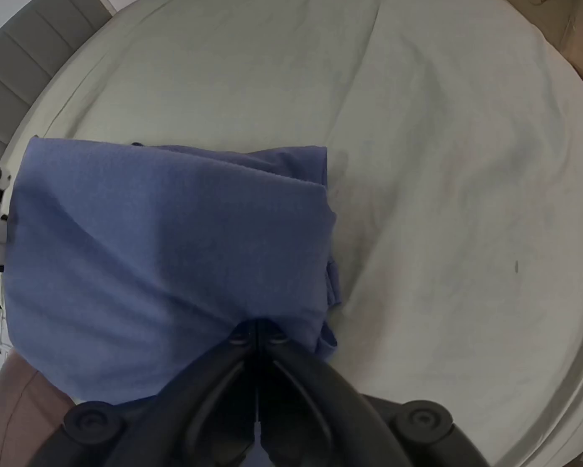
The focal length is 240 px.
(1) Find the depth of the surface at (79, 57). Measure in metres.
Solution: 0.374 m.
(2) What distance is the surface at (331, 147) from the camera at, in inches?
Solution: 5.1 in.
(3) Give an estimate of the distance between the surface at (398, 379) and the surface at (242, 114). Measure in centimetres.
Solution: 18.1 cm.
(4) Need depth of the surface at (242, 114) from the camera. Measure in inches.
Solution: 5.8 in.
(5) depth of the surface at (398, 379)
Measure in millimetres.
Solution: 97 mm.
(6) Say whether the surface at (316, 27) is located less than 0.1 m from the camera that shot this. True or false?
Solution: False.
